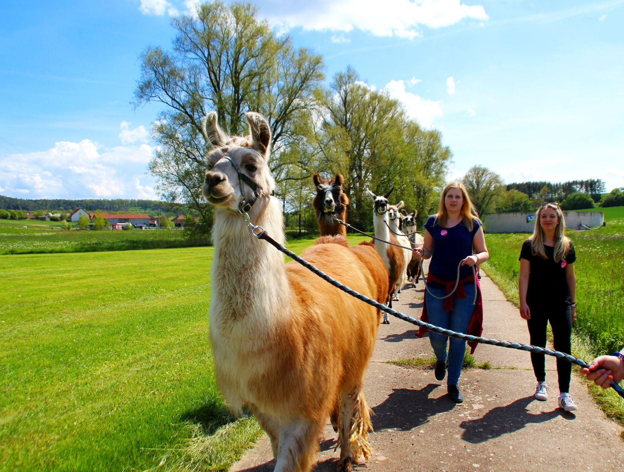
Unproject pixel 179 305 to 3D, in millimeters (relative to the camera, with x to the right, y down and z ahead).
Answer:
(-2862, 1511, 8219)

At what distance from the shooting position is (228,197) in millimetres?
2143

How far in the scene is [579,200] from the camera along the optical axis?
64.5 meters

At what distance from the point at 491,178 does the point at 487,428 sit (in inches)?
3053

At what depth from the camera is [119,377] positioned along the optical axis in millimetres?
4316

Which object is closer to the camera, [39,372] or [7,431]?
[7,431]

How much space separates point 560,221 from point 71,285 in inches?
460

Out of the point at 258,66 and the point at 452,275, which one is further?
the point at 258,66

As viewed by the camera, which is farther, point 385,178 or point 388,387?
point 385,178

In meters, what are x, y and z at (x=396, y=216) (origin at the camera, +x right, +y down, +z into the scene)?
(2.27, -0.52, 10.20)

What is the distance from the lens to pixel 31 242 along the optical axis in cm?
2992

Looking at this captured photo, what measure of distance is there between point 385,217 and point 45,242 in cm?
3240

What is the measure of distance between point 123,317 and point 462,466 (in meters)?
6.42

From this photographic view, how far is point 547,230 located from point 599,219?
49.4 meters

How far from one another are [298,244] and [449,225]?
24860mm

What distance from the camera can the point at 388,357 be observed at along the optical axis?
5184 millimetres

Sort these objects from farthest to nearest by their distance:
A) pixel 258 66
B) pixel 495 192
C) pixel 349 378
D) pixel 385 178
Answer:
1. pixel 495 192
2. pixel 385 178
3. pixel 258 66
4. pixel 349 378

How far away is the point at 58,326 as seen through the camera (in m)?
6.57

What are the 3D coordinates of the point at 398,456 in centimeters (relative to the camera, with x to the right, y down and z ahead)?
(68, 172, 296)

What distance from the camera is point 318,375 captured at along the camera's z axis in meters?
2.31

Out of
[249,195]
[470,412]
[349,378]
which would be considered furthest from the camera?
[470,412]

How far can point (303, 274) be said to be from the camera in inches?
119

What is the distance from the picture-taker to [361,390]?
3.19 metres
